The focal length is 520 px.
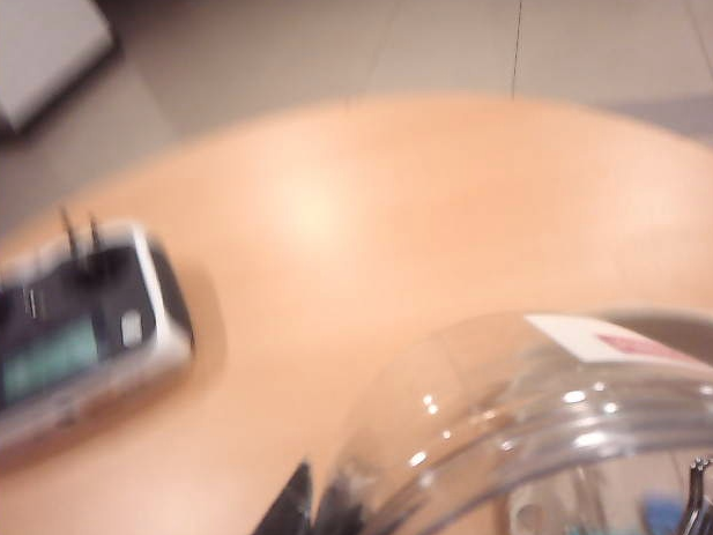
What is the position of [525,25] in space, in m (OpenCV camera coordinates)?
(0.733, -1.049, 2.285)

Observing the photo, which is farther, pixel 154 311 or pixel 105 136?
pixel 105 136

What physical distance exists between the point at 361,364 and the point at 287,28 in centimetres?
309.6

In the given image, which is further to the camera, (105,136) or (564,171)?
(105,136)

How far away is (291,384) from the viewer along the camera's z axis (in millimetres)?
344

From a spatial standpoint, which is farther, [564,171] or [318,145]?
[318,145]

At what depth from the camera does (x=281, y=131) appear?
57.8 centimetres

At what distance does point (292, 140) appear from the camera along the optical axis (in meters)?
0.557

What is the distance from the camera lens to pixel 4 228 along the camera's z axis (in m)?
2.346

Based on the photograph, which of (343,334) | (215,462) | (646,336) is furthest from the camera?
(343,334)

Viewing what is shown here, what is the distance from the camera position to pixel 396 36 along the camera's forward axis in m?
2.583

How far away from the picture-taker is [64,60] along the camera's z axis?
121.09 inches

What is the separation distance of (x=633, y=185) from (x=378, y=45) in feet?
7.974

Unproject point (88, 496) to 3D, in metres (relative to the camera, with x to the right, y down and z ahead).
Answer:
(-0.166, 0.142, 0.329)

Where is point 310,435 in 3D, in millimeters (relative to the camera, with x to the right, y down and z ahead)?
(-28, 101, 315)

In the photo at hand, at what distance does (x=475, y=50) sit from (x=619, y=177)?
2095mm

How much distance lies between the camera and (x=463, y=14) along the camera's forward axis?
2.537 m

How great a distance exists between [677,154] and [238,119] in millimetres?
2288

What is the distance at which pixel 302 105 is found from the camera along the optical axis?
2.372 meters

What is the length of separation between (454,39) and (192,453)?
242.8 cm

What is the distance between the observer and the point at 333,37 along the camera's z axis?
2.796 m

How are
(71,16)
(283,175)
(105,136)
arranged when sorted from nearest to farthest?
(283,175)
(105,136)
(71,16)

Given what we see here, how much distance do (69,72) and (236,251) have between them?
3.278m
